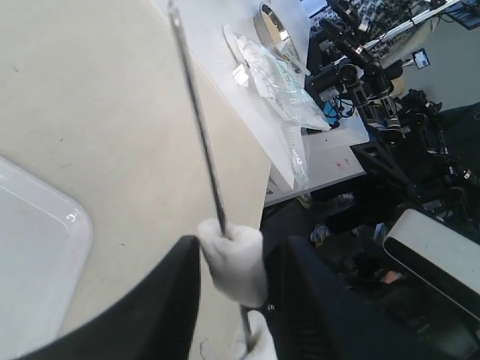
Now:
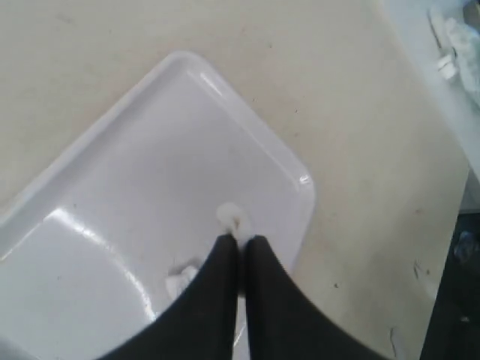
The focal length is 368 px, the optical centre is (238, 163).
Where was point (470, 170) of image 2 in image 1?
[272, 165]
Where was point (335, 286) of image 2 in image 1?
hidden
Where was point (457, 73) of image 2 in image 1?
[250, 80]
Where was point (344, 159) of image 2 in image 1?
[133, 182]
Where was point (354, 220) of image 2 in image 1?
[148, 243]
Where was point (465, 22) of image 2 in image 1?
[259, 33]
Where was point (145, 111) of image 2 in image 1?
out of view
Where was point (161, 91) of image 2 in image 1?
out of view
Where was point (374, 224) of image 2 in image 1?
[173, 242]
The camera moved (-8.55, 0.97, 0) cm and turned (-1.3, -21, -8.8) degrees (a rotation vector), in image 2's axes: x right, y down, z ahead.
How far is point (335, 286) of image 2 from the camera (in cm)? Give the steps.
Match in image 1: hidden, so can't triangulate
Depth by eye: about 35.3 cm
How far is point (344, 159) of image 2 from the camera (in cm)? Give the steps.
Match in image 1: (133, 182)
Lens distortion: small
Without the rotation = (133, 182) rotated by (1.3, 21, 8.8) degrees = (269, 168)
Shift in x = 269 - 344 = -75 px
Pixels from centre = 269 - 238 = 31 px
Depth = (focal length * move right - pixels from centre * move ahead) / shift = (368 * (-8.55) - 31 * 0) / (-75) = (-3146.4 - 0) / (-75) = -3146.4 / (-75) = 42.0 cm
